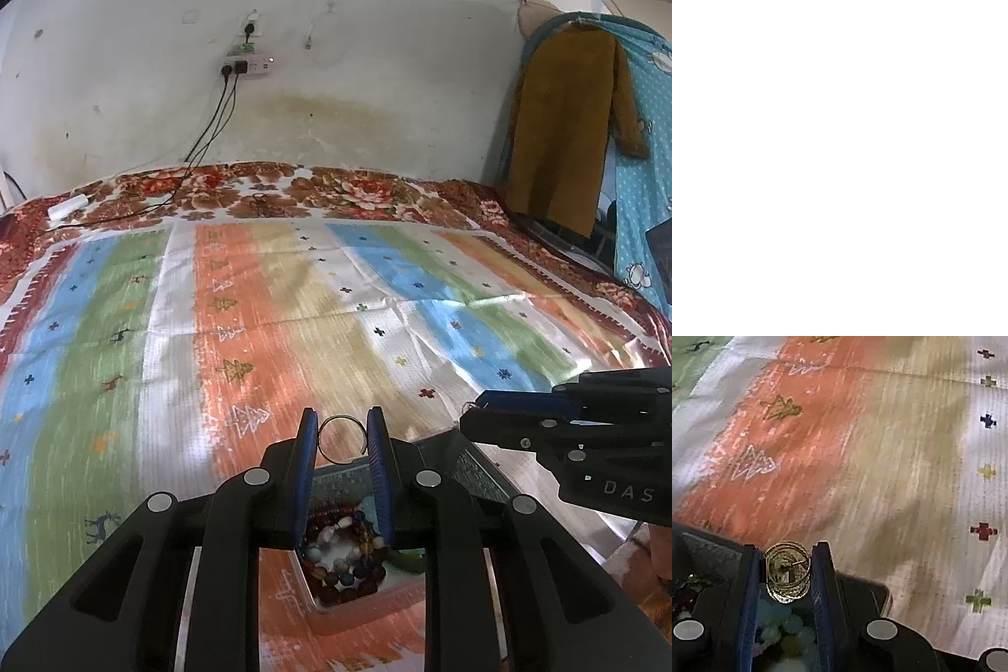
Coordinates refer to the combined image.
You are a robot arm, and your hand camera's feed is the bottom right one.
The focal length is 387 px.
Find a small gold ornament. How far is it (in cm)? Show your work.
Position in the image: (787, 573)
Endpoints: (785, 542), (788, 603)
Size in pixels = sqrt((788 - 785)^2 + (603 - 542)^2) = 61 px
Real size: about 2.0 cm
Distance from the camera = focal length * real size / size in pixels = 387 * 2.0 / 61 = 12.7 cm
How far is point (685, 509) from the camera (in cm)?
29.9
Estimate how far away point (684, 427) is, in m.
0.361
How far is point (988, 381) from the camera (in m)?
0.347
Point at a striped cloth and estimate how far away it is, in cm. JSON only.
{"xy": [919, 382], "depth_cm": 36.0}
